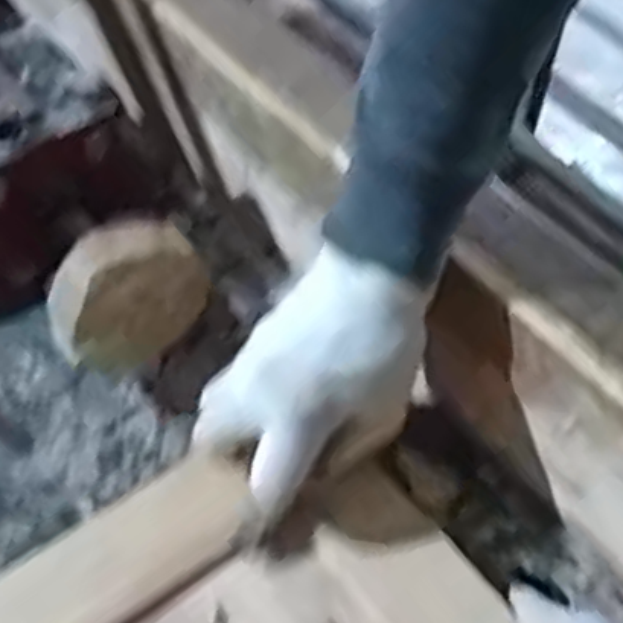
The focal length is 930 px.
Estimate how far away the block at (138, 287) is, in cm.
54.6
